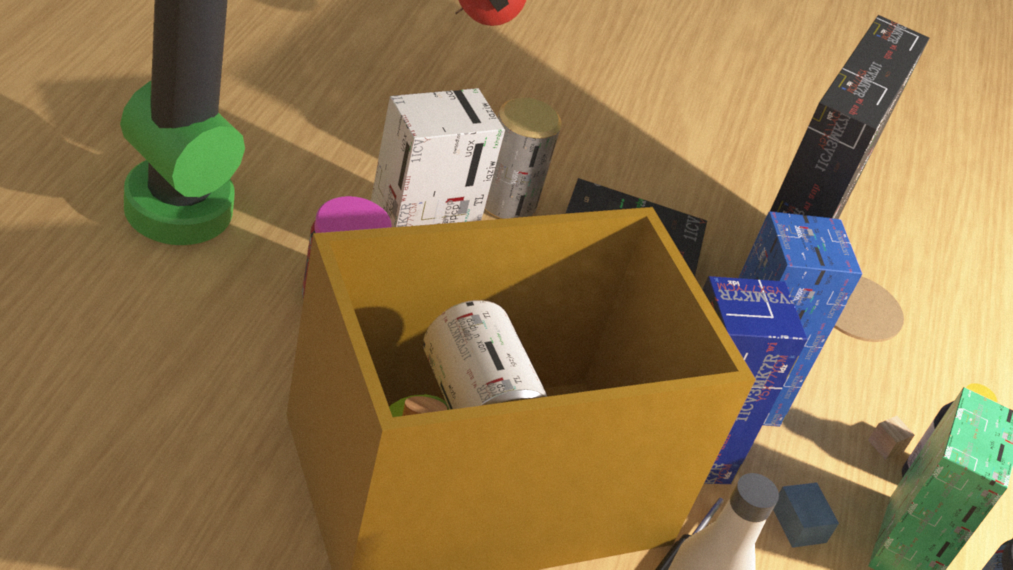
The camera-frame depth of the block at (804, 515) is 1.19m.
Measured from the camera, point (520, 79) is 1.64m away.
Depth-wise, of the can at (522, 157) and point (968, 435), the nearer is point (968, 435).
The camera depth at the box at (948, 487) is 1.11m.
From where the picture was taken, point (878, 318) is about 1.45m away.
